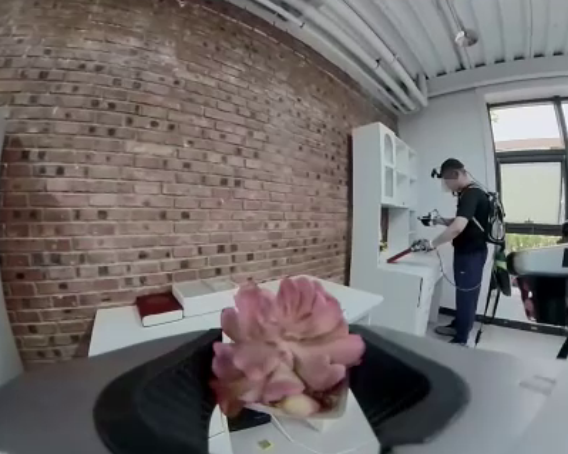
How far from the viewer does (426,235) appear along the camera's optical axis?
2317 mm

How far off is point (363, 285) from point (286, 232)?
0.83 m

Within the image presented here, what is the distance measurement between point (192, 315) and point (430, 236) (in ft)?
8.54

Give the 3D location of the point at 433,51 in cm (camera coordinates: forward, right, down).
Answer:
(170.9, 167.3, -197.8)

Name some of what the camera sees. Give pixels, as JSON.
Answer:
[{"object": "pink flowers", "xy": [281, 333]}]

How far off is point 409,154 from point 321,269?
5.445 ft

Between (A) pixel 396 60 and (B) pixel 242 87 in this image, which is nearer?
(B) pixel 242 87

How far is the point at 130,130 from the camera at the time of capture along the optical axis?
77.7 cm

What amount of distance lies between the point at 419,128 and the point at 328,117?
5.563 feet

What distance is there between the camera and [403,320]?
140.3 centimetres

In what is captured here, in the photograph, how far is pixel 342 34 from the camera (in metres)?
1.29

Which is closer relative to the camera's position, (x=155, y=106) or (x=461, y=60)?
(x=155, y=106)

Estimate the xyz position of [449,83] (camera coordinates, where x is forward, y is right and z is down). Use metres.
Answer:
(2.014, 2.093, -1.836)

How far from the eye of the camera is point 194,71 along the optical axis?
930mm

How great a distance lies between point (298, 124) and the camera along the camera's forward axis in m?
1.42

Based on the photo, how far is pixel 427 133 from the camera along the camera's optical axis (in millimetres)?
2361

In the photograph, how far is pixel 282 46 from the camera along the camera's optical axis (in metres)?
1.30

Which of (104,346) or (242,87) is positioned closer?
(104,346)
